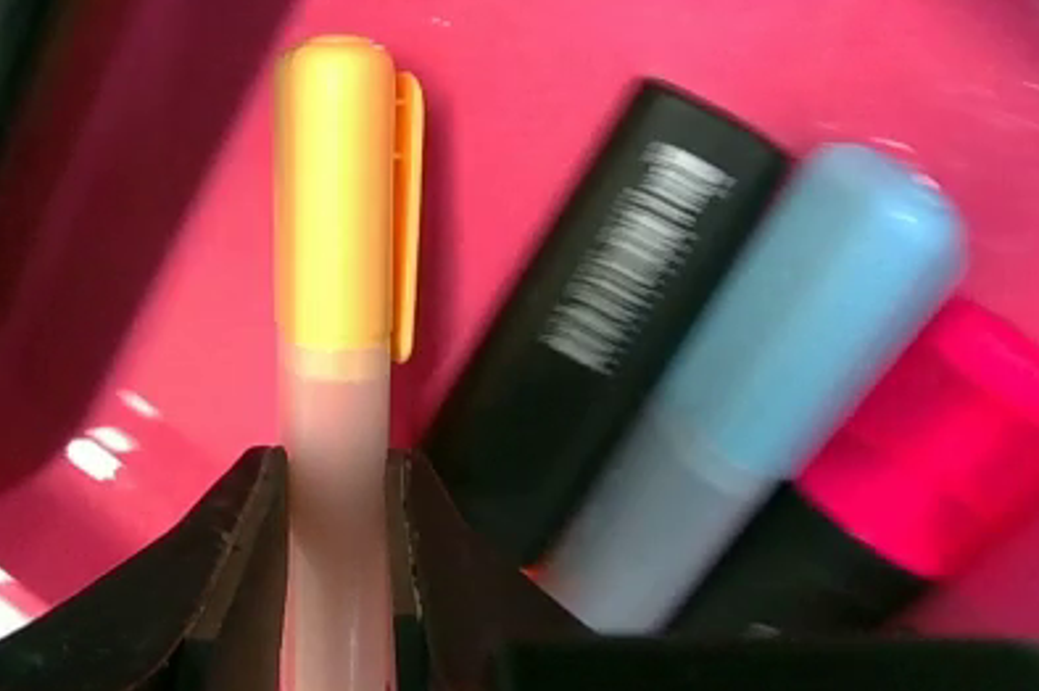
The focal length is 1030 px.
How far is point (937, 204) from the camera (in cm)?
12.0
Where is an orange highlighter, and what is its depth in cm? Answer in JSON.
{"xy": [349, 117], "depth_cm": 12.7}
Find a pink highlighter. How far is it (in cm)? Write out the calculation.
Pixel: (977, 423)
Edge pixels: (821, 454), (954, 574)
Apparent size = √((954 - 821)² + (574 - 454)²) = 179 px
Real size ≈ 2.3 cm
Depth = focal length · real size / apparent size = 1030 · 2.3 / 179 = 13.2 cm
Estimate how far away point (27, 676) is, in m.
0.07
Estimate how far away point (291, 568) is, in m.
0.14
